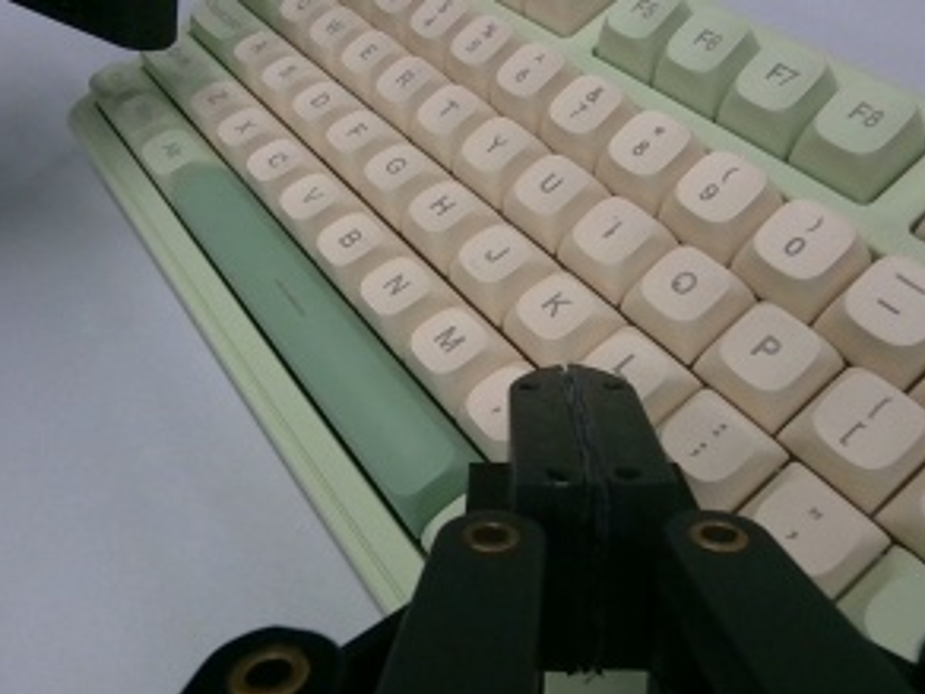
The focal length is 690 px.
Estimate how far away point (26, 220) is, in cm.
23.0
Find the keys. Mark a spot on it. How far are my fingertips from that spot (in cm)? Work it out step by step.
Where the fingertips would meet: pixel (560, 420), depth ~ 11.2 cm
Keys: pixel (720, 359), depth ~ 11.6 cm
Forward = object depth - fingertip depth = 11.6 - 11.2 = 0.4 cm
Right of the fingertips ~ 2.7 cm
Down from the fingertips ~ -1.0 cm
Total distance = sqrt(forward**2 + right**2 + down**2) = sqrt(0.4**2 + 2.7**2 + (-1.0)**2) = 2.9 cm
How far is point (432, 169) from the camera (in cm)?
15.6
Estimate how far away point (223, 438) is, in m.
0.167
